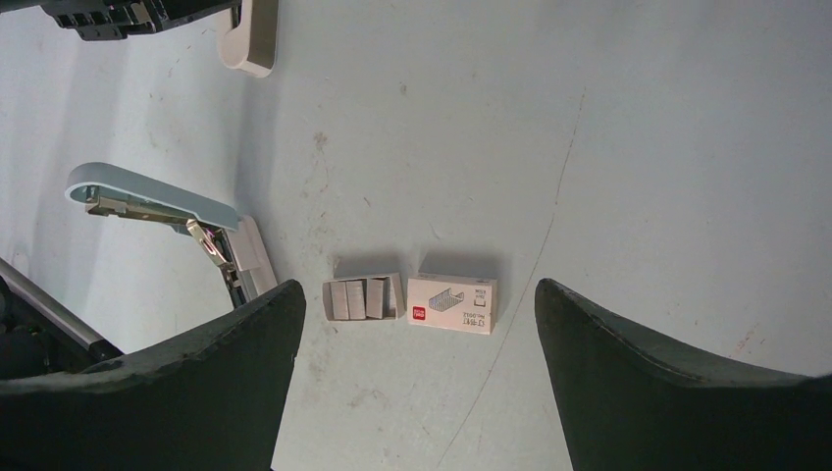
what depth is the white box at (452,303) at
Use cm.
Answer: It's 26.0 centimetres away.
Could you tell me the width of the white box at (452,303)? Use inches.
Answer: It measures about 1.3 inches.
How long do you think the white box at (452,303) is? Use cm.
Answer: 5.6 centimetres end to end.
